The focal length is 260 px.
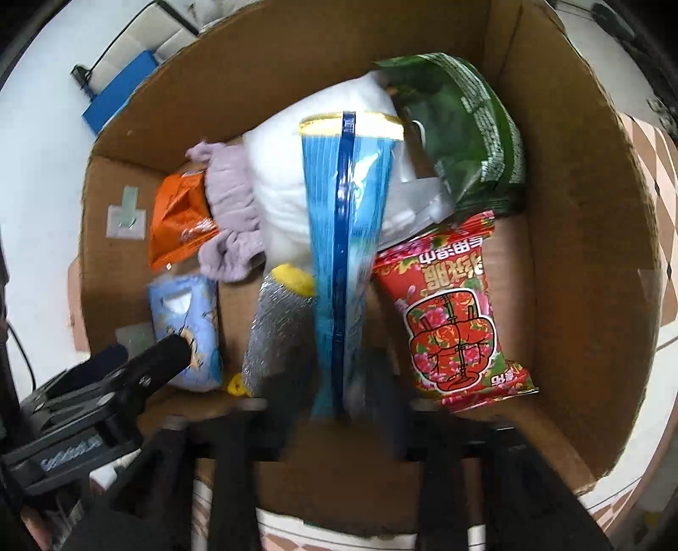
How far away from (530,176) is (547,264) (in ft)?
0.17

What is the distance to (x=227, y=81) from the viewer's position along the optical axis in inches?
3.99

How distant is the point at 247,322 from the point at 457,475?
184 mm

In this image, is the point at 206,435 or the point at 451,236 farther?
the point at 451,236

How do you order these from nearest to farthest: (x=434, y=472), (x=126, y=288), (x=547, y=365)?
(x=434, y=472) < (x=547, y=365) < (x=126, y=288)

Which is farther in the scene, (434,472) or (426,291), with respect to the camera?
(426,291)

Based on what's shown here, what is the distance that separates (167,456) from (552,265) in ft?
0.60

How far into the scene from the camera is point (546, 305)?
0.12 meters

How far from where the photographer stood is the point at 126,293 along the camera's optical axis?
0.18 metres

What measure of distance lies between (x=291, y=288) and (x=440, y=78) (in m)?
0.12

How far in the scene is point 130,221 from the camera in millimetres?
181

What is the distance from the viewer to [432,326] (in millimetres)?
133

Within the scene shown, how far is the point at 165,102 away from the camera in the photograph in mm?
103

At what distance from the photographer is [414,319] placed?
0.14 metres

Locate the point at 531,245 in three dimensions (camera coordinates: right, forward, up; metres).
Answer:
(0.118, 0.125, 0.026)

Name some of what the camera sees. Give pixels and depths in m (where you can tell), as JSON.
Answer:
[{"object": "red flowered packet", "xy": [454, 314]}, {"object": "blue striped packet", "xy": [348, 237]}, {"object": "green bag", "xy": [466, 127], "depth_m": 0.086}, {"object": "box", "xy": [593, 254]}]

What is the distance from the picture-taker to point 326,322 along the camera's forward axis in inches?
3.84

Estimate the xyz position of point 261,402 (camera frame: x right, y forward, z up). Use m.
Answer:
(-0.025, 0.078, -0.037)
